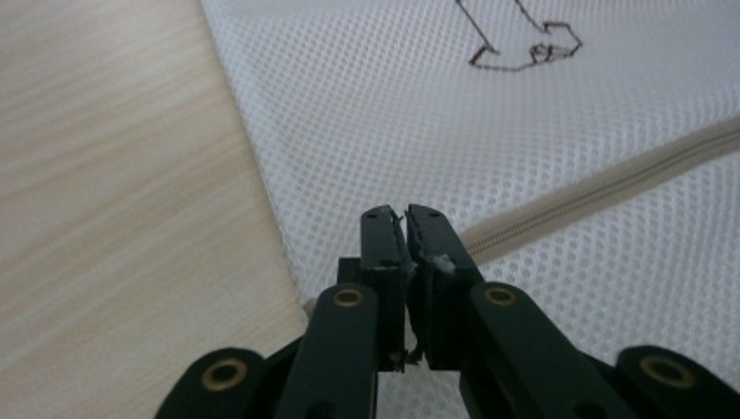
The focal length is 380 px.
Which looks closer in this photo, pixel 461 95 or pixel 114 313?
pixel 114 313

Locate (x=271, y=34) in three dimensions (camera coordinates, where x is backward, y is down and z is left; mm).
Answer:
(-191, -89, 50)

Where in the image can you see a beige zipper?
(602, 178)

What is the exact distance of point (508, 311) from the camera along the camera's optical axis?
6.4cm

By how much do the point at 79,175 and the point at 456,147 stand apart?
0.157 metres

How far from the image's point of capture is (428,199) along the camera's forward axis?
144 millimetres

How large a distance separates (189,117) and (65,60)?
0.070 m

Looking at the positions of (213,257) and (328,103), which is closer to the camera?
(213,257)

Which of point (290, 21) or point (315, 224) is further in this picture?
point (290, 21)

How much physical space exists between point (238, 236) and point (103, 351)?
0.194 feet

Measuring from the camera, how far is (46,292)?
0.138 metres

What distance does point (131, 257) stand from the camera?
142mm

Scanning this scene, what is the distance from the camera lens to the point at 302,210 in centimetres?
14.5

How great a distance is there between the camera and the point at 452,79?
0.182m

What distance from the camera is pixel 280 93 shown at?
6.96 inches

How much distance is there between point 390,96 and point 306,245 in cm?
8.5

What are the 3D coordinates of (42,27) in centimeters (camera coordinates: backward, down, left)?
(-18.4, -8.9, 16.0)

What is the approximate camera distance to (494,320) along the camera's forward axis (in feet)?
0.202
